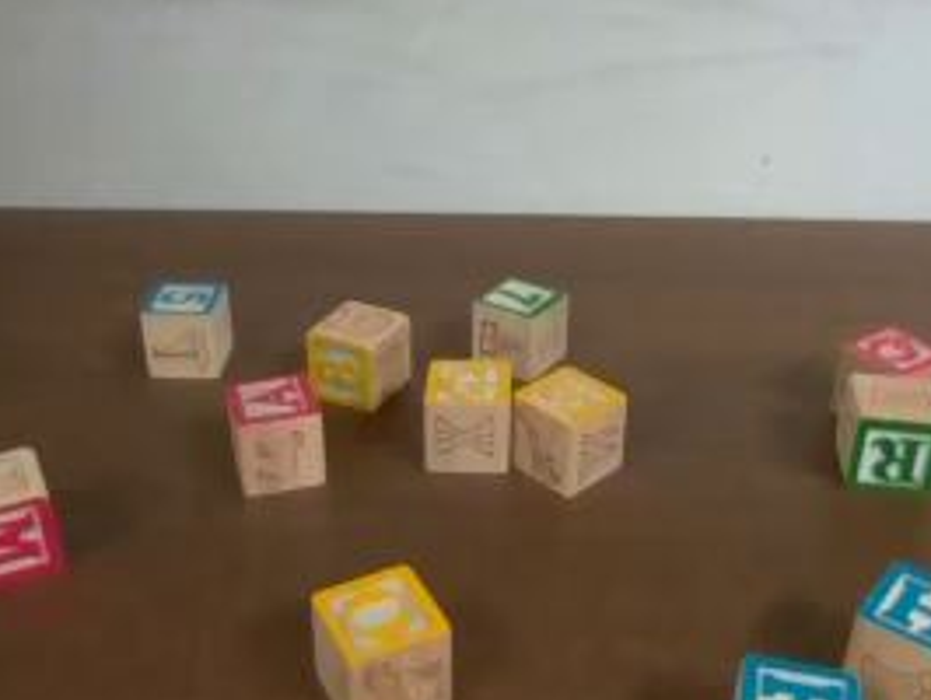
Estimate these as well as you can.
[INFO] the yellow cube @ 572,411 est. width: 4 centimetres
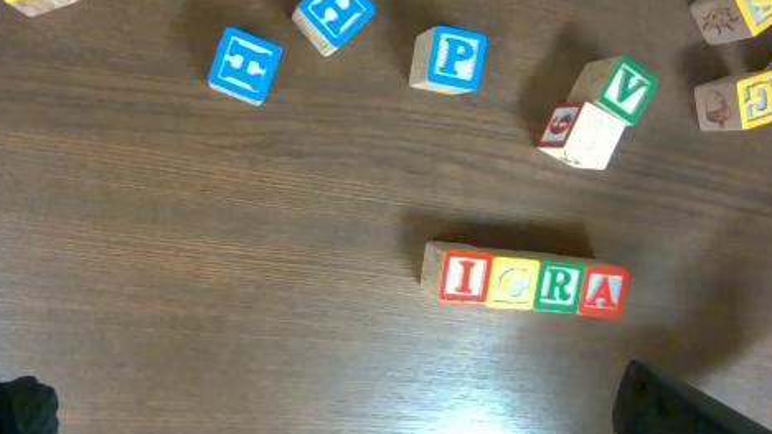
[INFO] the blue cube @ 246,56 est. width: 3 centimetres
